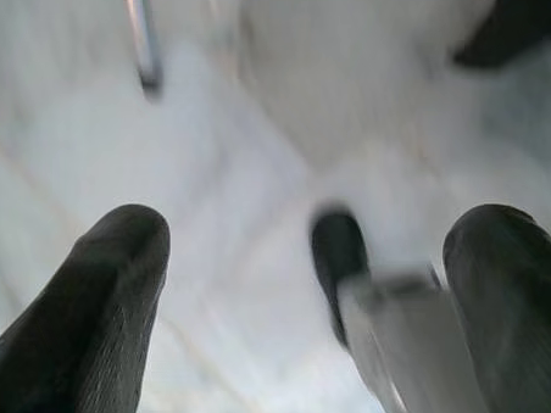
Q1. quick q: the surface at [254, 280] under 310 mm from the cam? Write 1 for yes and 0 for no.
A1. 0

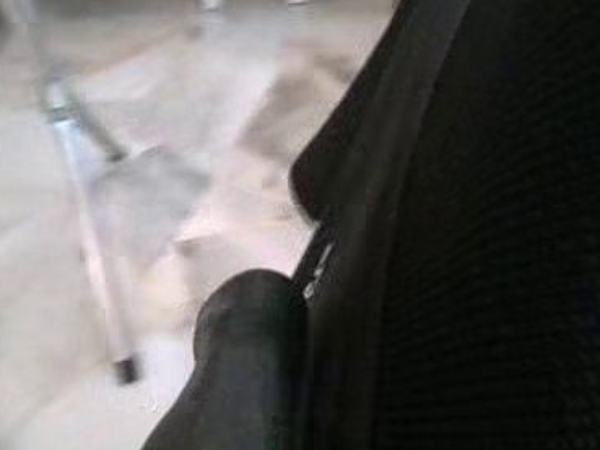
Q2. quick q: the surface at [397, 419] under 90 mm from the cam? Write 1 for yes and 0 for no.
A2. 1

